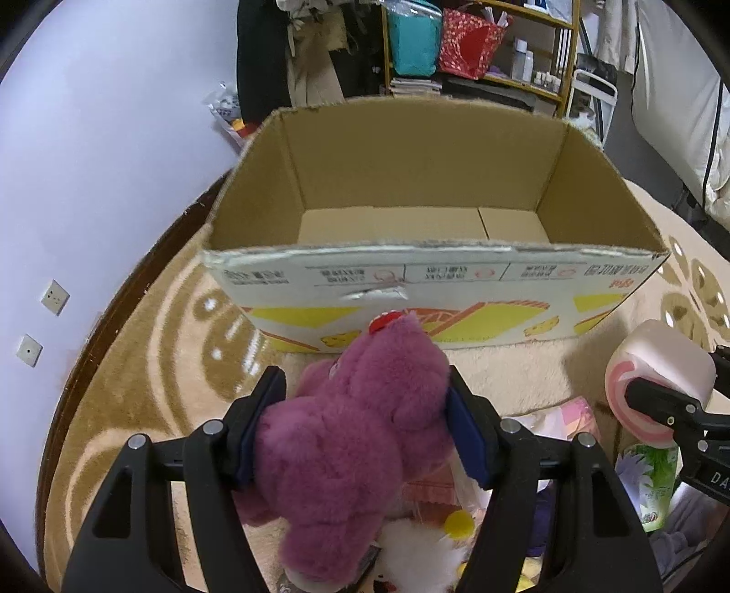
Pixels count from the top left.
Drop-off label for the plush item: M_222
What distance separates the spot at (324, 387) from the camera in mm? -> Roughly 99 millimeters.
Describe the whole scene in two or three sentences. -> A black gripper holds a fluffy purple-pink plush object in front of an open, empty cardboard box on a tan patterned cloth. More items lie beneath the gripper, and another black gripper at the right is by a pale pink and white object. Behind the box are a shelf with bags and bottles, some dark hanging fabric and a pale wall with two sockets.
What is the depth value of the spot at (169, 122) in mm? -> About 663 millimeters from the camera.
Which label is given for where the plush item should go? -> M_222
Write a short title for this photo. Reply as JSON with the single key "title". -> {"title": "Gripper Holding a Purple Plush by an Open Box"}
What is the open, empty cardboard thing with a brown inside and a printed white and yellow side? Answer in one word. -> Box
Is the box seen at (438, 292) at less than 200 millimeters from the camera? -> yes
